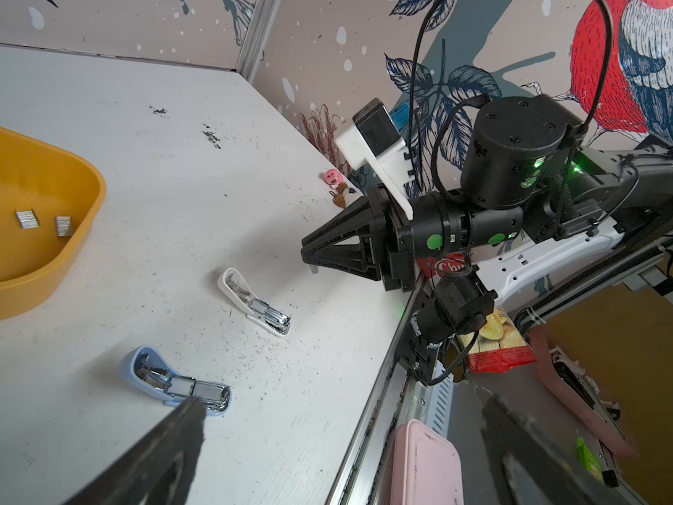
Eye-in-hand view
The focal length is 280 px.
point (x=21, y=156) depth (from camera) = 28.8 centimeters
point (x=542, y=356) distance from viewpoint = 66.4 centimeters
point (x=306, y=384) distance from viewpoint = 35.6 centimeters
